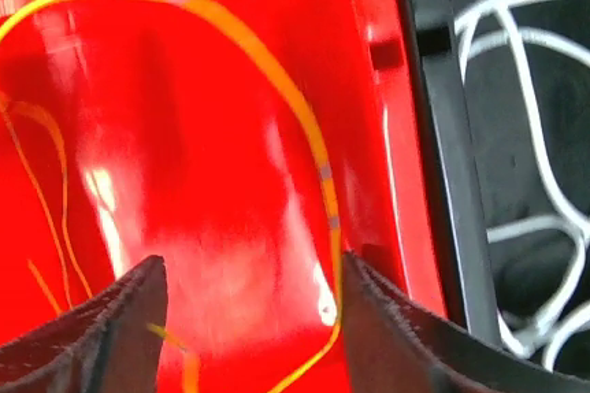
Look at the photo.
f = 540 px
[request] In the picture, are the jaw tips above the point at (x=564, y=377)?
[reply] Yes.
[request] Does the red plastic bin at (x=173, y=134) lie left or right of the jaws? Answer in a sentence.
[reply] The answer is left.
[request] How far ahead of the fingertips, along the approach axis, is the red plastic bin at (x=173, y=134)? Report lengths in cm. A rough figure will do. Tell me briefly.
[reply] About 5 centimeters along the axis.
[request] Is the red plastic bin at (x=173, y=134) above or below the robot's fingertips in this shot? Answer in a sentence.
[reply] The red plastic bin at (x=173, y=134) appears above the robot's fingertips in the shot.
